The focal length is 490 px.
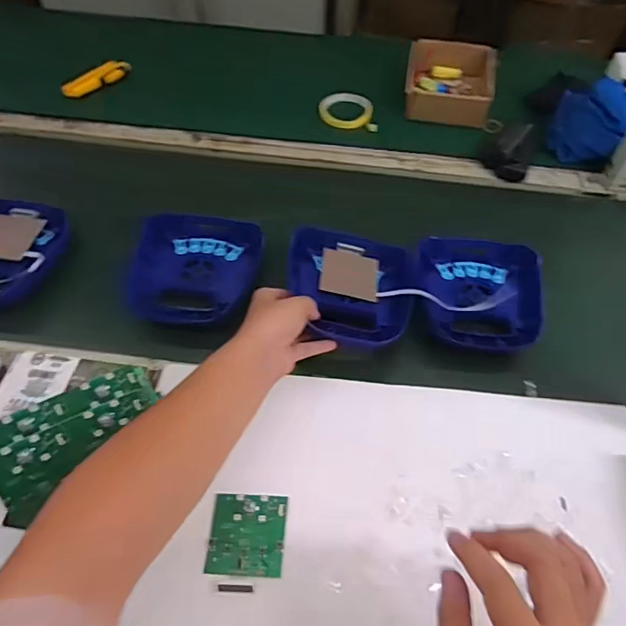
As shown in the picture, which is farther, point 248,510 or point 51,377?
point 51,377

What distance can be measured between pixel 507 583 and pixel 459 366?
34.4 centimetres

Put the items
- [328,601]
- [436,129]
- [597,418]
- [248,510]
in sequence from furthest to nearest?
[436,129] → [597,418] → [248,510] → [328,601]

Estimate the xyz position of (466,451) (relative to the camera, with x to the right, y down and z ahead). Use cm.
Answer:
(17.2, 15.6, 51.7)

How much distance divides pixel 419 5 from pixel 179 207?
156.5cm

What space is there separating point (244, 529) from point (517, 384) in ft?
1.168

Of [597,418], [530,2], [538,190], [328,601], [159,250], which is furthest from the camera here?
[530,2]

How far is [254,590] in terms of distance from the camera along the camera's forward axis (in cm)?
43.1

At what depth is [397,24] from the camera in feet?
6.517

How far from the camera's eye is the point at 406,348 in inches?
24.37

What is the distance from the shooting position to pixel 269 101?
888 mm

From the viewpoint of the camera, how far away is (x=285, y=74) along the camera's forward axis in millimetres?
880

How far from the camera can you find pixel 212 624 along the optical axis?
0.412 metres

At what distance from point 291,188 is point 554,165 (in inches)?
17.34

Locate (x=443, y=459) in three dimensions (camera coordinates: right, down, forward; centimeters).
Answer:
(14.5, 16.4, 51.2)

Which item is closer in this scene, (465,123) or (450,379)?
(450,379)

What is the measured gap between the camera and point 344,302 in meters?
0.623

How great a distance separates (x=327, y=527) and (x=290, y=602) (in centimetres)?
7.6

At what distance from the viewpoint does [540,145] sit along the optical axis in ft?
2.708

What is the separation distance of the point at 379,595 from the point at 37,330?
1.904ft

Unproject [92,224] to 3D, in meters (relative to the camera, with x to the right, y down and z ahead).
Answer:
(-0.340, -0.129, 0.790)

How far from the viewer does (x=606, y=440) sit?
520mm
